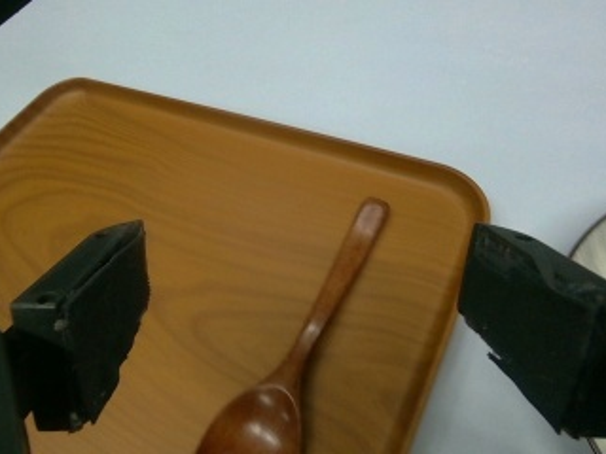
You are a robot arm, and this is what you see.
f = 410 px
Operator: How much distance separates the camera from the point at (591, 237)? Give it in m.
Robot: 0.194 metres, roughly.
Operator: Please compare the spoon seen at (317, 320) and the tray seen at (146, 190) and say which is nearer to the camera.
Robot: Closer: the spoon
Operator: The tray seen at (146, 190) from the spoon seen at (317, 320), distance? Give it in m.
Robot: About 0.156 metres apart.
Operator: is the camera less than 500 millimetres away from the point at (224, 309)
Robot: yes
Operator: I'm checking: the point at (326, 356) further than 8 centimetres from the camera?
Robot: yes
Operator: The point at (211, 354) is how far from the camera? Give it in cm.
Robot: Close to 21.1 centimetres.
